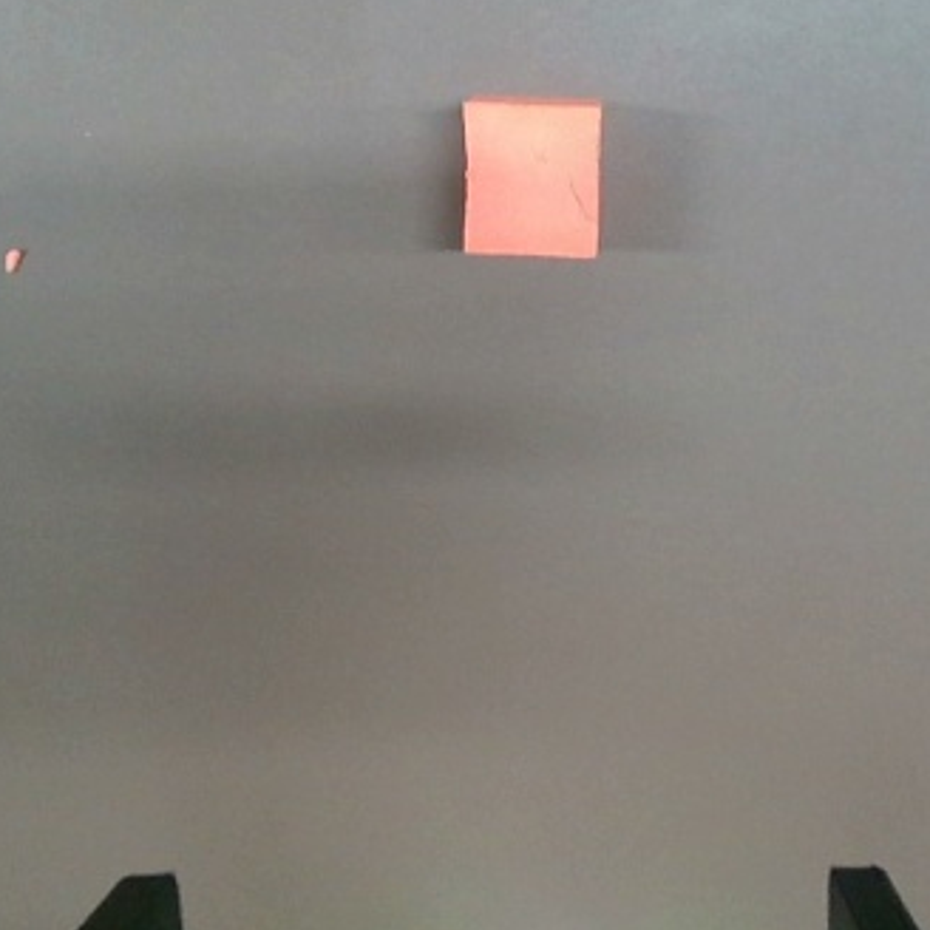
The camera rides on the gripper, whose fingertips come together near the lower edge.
(1) Which way in the onboard image, up or down, gets the tool pointing at the orange block?
Solution: Up
(2) Going 7 inches along the direction the fingers point: short of the orange block still? Reply YES or NO.
Solution: YES
